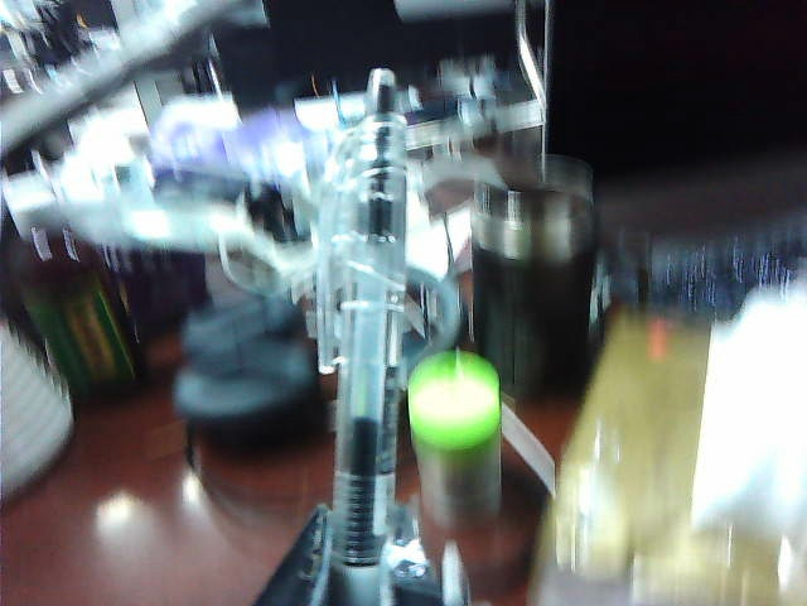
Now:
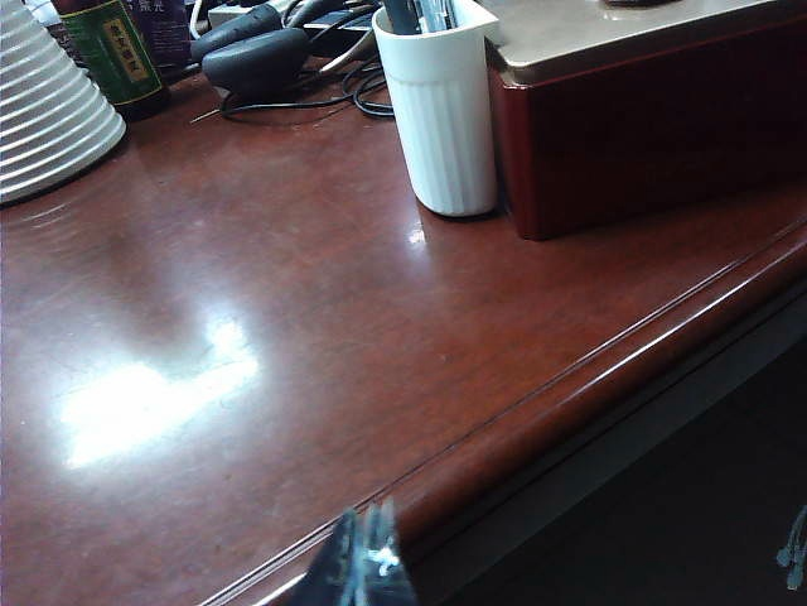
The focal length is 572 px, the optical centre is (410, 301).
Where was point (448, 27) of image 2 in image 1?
out of view
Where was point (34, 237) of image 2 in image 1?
out of view
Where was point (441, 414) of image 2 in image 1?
out of view
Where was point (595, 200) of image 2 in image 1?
out of view
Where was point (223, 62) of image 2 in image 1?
[195, 409]
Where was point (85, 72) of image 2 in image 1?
[37, 353]
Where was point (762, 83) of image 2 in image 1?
out of view
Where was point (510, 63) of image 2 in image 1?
out of view
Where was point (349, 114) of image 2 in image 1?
hidden
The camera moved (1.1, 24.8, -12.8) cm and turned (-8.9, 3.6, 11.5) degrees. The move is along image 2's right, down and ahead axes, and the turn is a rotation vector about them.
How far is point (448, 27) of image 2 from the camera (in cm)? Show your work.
In image 1: out of view, so can't triangulate
Depth by eye ~ 29.5 cm
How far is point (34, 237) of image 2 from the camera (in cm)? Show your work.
In image 1: out of view, so can't triangulate
Depth by eye ~ 43.9 cm
